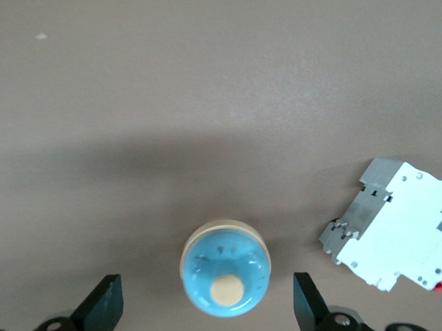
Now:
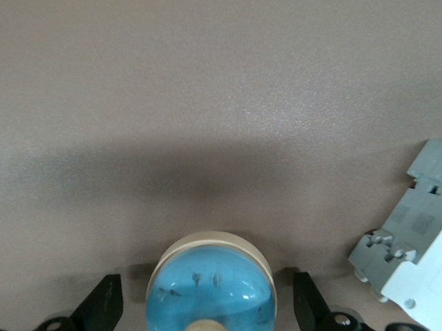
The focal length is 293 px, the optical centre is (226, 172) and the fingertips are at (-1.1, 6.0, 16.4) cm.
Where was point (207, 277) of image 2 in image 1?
[227, 249]
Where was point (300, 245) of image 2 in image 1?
[286, 229]
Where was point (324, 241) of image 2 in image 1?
[302, 226]
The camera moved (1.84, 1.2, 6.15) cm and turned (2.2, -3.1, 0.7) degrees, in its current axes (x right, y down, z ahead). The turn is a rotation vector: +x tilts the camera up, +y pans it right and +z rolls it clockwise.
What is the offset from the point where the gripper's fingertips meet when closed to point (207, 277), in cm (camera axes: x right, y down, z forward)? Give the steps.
In image 1: (227, 249)
Lens distortion: small
Corrected for the turn = (227, 249) rotated by (-2.2, 3.1, -0.7) degrees = (244, 261)
Disparity in x = 244 - 207 = 37 px
Pixels from centre = 244 - 226 = 18 px
Depth = (focal length * move right - pixels from centre * move ahead) / disparity = (293 * 1.84 - 18 * 6.15) / 37 = (539.12 - 110.7) / 37 = 428.42 / 37 = 11.6 cm
Right of the camera = (x - centre x) * depth / focal length = (207 - 226) * 11.6 / 293 = -0.8 cm
Down from the camera = (y - centre y) * depth / focal length = (277 - 172) * 11.6 / 293 = 4.2 cm
From the fingertips = (right, down, depth) - fingertips = (-0.8, 4.2, 11.6) - (-1.1, 6.0, 16.4) = (0.3, -1.8, -4.8) cm
Between the fingers? no
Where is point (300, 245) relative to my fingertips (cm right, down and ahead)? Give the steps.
In image 1: (286, 229)
Lens distortion: small
Corrected for the turn = (286, 229) rotated by (-2.2, 3.1, -0.7) degrees = (304, 241)
Disparity in x = 304 - 300 = 4 px, too small to triangulate
Depth ~ 14.6 cm
Right of the camera = (x - centre x) * depth / focal length = (300 - 226) * 14.6 / 293 = 3.7 cm
Down from the camera = (y - centre y) * depth / focal length = (245 - 172) * 14.6 / 293 = 3.6 cm
From the fingertips = (right, down, depth) - fingertips = (3.7, 3.6, 14.6) - (-1.1, 6.0, 16.4) = (4.8, -2.4, -1.8) cm
Between the fingers? no
